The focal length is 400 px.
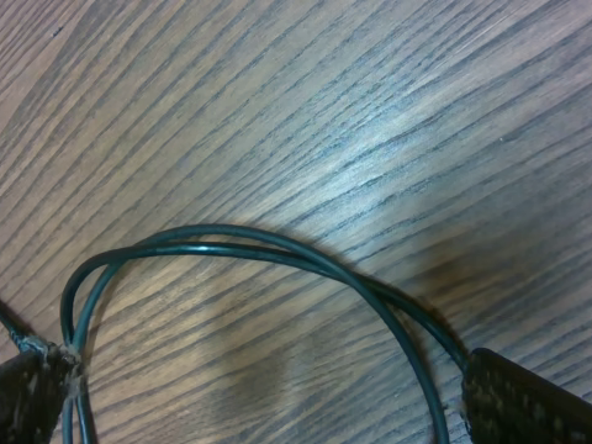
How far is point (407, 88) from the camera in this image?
13.8cm

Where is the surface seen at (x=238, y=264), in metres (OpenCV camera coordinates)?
(-0.023, 0.017, 0.155)

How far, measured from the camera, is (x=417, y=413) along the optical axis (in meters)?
0.14

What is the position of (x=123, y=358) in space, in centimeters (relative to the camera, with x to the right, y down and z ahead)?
(-7.6, 6.0, 17.1)

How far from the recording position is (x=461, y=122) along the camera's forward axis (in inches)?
5.24

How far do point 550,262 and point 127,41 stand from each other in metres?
0.18

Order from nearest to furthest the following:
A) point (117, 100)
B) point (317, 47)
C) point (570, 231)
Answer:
point (570, 231)
point (317, 47)
point (117, 100)

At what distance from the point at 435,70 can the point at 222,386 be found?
0.14m

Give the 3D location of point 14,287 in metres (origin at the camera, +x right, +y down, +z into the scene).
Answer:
(-0.140, 0.033, 0.189)

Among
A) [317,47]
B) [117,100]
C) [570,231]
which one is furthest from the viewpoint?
[117,100]

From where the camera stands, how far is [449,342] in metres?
0.13

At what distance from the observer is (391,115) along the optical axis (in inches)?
5.48

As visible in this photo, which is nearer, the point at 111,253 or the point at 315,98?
the point at 315,98

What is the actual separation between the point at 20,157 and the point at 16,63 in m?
0.05

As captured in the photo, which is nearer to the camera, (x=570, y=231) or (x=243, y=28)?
(x=570, y=231)

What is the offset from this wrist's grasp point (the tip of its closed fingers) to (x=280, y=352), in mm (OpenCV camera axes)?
(0, 15, 57)

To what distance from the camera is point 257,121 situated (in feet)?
0.50

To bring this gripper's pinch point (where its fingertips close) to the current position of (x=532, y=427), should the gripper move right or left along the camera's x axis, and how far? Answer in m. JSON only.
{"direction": "right", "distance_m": 0.050}

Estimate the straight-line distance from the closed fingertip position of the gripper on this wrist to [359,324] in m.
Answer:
0.06

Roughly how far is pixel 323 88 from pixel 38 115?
0.14 meters

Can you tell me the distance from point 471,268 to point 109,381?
15.7 centimetres

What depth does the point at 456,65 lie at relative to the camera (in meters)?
0.13

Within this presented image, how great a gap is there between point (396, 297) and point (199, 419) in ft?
0.31

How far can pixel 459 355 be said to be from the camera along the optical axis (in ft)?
0.43

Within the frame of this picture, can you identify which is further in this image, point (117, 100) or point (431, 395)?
point (117, 100)

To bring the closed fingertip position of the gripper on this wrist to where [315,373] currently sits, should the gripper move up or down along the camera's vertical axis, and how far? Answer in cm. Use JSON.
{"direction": "down", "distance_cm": 2.1}

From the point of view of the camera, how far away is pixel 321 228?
14.6 centimetres
